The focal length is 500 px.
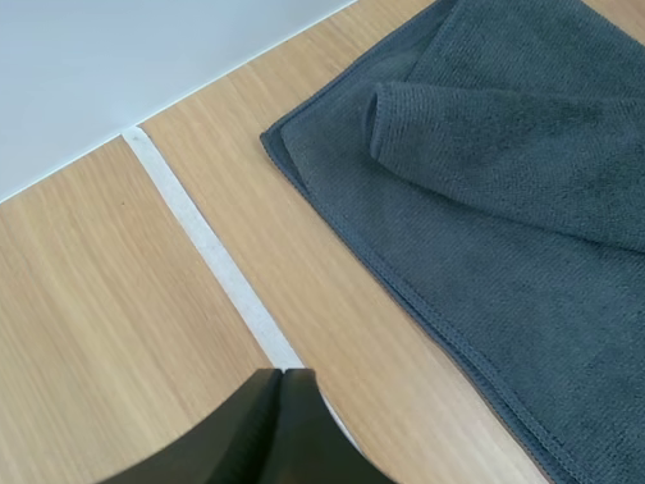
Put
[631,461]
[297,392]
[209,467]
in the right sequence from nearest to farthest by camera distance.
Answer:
[209,467] < [297,392] < [631,461]

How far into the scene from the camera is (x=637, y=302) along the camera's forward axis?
23.8 centimetres

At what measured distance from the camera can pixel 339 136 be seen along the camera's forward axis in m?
0.27

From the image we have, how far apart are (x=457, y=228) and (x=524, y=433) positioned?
103mm

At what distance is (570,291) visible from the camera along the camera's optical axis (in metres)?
0.24

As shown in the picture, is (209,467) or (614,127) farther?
(614,127)

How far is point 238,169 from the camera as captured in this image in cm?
26.5

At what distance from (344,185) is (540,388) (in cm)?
13.8

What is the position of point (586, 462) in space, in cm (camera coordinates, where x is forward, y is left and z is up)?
(21.9, -12.0, -10.1)

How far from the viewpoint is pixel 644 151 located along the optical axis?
10.19 inches

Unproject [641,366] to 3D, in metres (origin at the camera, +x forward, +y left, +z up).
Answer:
(0.230, -0.152, -0.059)

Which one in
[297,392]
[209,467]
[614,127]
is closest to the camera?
[209,467]

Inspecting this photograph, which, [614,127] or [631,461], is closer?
[631,461]

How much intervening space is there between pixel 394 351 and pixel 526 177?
115 millimetres

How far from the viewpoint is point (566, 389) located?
0.752ft

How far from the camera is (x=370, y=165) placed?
26.4cm

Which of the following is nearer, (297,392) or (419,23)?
(297,392)

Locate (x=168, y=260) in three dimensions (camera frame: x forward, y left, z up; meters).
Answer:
(0.252, 0.077, -0.009)

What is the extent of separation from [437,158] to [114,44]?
0.16 m

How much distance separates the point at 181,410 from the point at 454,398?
0.13 m

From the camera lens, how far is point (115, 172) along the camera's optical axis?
0.871ft

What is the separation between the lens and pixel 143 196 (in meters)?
0.26

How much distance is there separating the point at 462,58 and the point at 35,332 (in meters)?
0.27
